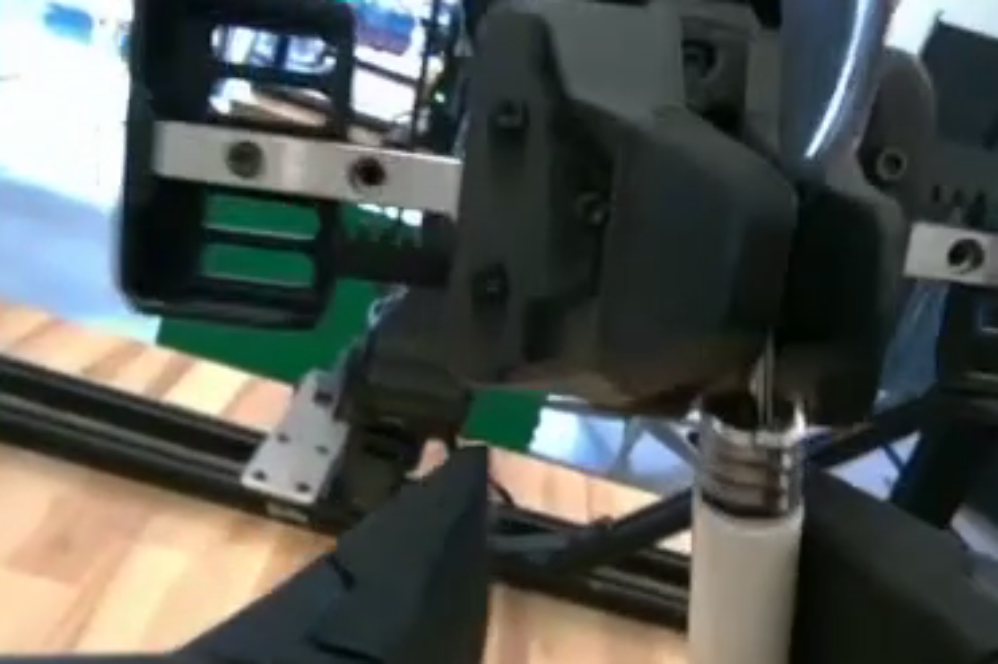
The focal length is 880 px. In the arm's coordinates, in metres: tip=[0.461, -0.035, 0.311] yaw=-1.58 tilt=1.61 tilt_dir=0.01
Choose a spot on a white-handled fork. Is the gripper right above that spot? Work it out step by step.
White-handled fork: at (746, 625)
Where the gripper would land: below the picture
Error right in the picture ≈ 0.012 m
Error up in the picture ≈ -0.024 m, ignoring height (the point only appears above the landing spot because of the viewpoint)
Picture right, in the arm's axes = (cos(yaw), sin(yaw)) = (cos(-1.58), sin(-1.58)) = (-0.009, -1.000)
Picture up, in the arm's axes = (-sin(yaw), cos(yaw)) = (1.000, -0.009)
Move = error right · picture right + error up · picture up = 0.012 · (-0.009, -1.000) + (-0.024) · (1.000, -0.009) = (-0.024, -0.012) m
Target = tip + move = (0.461, -0.035) + (-0.024, -0.012) = (0.437, -0.047) m
Length of the move = √((-0.024)² + (-0.012)²) = 0.027 m
Lined up (within 0.02 m)? 0.027 ≥ 0.02, so no
